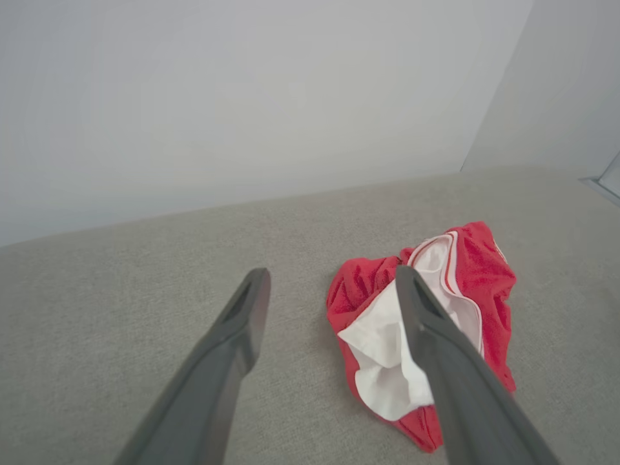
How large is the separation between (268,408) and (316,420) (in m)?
0.04

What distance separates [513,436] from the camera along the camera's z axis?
5.3cm

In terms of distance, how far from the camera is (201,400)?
0.215 ft

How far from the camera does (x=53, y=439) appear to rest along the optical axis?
24.3 centimetres

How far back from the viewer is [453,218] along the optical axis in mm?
461

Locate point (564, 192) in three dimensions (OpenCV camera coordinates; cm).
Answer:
(50.0, -7.9, 57.8)

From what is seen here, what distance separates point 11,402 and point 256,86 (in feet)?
1.49

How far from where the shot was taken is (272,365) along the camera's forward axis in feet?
0.94

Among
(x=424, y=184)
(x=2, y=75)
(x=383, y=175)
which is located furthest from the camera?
(x=383, y=175)

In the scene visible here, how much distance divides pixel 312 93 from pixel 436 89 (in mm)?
250

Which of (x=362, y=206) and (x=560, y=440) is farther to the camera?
(x=362, y=206)

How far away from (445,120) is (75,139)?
648mm

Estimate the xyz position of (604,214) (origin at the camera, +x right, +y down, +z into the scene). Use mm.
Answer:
(541, -33, 531)

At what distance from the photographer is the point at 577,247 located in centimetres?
43.8

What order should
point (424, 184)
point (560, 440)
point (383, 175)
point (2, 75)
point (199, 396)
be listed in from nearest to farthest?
point (199, 396) < point (560, 440) < point (2, 75) < point (424, 184) < point (383, 175)

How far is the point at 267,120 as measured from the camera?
0.53 m

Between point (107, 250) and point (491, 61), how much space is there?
28.17 inches

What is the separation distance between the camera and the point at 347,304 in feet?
1.04

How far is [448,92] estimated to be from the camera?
599 mm

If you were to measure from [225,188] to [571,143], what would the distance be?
0.95 meters

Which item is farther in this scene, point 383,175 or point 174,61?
point 383,175

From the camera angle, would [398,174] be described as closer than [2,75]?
No

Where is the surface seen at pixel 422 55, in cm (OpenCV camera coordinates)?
(19.5, -31.0, 53.3)
